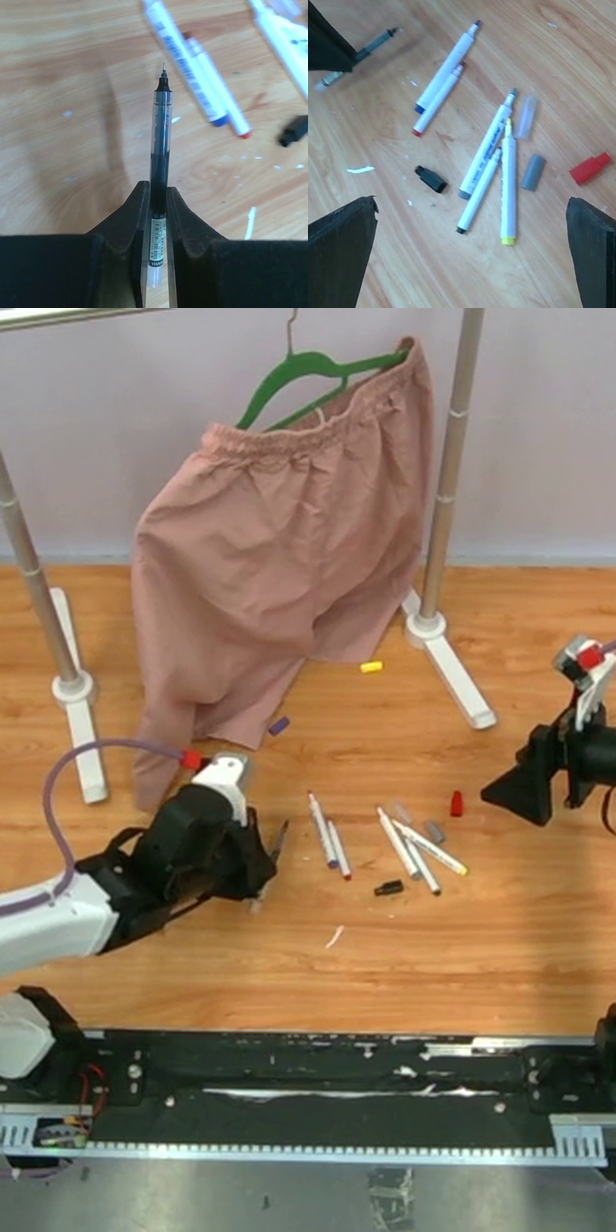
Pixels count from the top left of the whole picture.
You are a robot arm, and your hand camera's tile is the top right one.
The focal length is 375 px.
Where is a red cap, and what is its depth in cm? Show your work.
Pixel: (590, 168)
Edges: (573, 179), (610, 156)
Apparent size = √((610 − 573)² + (179 − 156)²) = 44 px
Physical size ≈ 3.4 cm
Depth = focal length × physical size / apparent size = 375 × 3.4 / 44 = 29.0 cm
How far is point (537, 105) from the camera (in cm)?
34.2
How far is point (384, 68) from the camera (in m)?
0.412
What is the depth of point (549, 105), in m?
0.338
